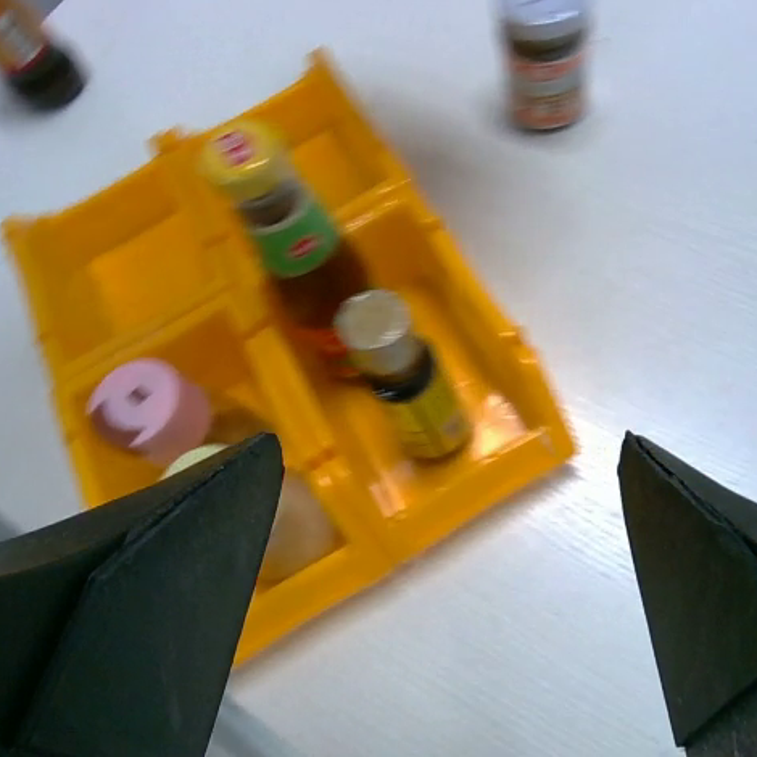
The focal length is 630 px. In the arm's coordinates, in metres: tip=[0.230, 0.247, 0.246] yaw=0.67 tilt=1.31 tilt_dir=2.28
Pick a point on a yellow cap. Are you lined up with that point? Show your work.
Yellow cap: pixel (240, 160)
Going straight down, the gripper lands at: (523, 574)
Gap right in the picture ≈ -0.094 m
Gap up in the picture ≈ 0.134 m
Picture right, in the arm's axes = (cos(yaw), sin(yaw)) = (cos(0.67), sin(0.67)) = (0.784, 0.621)
Picture up, in the arm's axes = (-sin(yaw), cos(yaw)) = (-0.621, 0.784)
Move = gap right × picture right + gap up × picture up = -0.094 × (0.784, 0.621) + 0.134 × (-0.621, 0.784) = (-0.157, 0.047) m
Goal = tip + move = (0.230, 0.247) + (-0.157, 0.047) = (0.073, 0.294) m
Distance to move = √((-0.157)² + 0.047²) = 0.164 m
Lined up (within 0.02 m)? 0.164 ≥ 0.02, so no
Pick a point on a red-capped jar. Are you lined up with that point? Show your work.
Red-capped jar: pixel (545, 16)
Going straight down, the gripper lands at: (523, 574)
Gap right in the picture ≈ 0.029 m
Gap up in the picture ≈ 0.318 m
Picture right, in the arm's axes = (cos(yaw), sin(yaw)) = (cos(0.67), sin(0.67)) = (0.784, 0.621)
Picture up, in the arm's axes = (-sin(yaw), cos(yaw)) = (-0.621, 0.784)
Move = gap right × picture right + gap up × picture up = 0.029 × (0.784, 0.621) + 0.318 × (-0.621, 0.784) = (-0.175, 0.267) m
Goal = tip + move = (0.230, 0.247) + (-0.175, 0.267) = (0.055, 0.514) m
Distance to move = √((-0.175)² + 0.267²) = 0.319 m
Lined up (within 0.02 m)? 0.319 ≥ 0.02, so no
